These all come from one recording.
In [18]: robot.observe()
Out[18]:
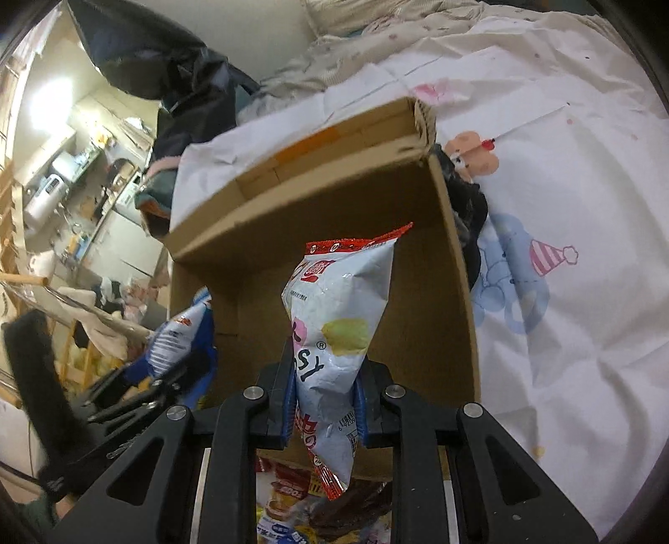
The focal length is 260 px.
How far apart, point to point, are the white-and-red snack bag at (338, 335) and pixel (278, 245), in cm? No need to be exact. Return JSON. {"value_cm": 17}
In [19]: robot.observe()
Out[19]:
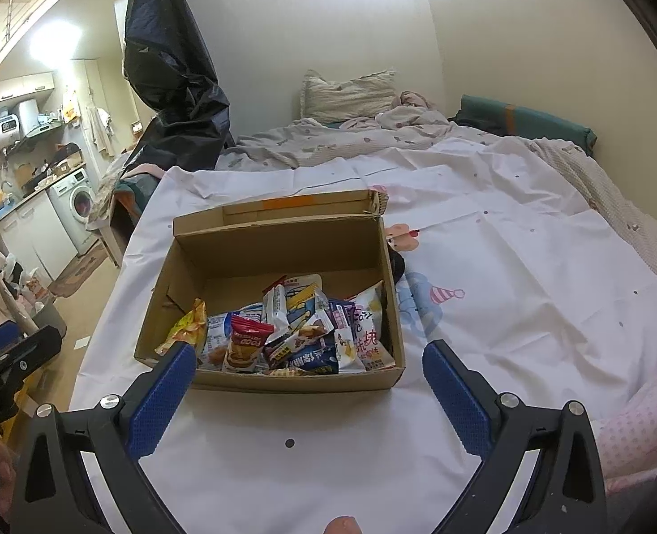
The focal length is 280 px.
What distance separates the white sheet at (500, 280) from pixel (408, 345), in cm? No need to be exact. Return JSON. {"value_cm": 17}
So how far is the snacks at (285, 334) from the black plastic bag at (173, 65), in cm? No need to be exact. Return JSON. {"value_cm": 121}
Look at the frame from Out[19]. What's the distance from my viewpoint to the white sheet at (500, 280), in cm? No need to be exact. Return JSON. {"value_cm": 35}
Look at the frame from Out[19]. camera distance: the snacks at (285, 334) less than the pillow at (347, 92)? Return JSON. {"value": true}
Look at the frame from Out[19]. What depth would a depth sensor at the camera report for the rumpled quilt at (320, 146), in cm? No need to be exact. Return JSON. {"value_cm": 95}
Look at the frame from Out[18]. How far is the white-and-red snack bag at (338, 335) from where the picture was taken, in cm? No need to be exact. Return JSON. {"value_cm": 9}
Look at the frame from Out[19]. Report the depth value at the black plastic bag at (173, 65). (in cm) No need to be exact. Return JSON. {"value_cm": 79}
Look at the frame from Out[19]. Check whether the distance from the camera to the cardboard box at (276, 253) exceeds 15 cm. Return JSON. {"value": true}
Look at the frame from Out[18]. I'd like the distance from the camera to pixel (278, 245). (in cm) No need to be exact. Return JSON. {"value_cm": 25}
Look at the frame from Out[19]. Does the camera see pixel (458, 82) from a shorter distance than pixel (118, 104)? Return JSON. {"value": true}
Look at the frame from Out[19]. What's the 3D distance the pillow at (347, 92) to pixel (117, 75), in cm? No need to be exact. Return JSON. {"value_cm": 340}
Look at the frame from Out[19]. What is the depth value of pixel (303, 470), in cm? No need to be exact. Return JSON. {"value_cm": 22}
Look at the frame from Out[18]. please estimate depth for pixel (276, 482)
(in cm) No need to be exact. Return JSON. {"value_cm": 19}
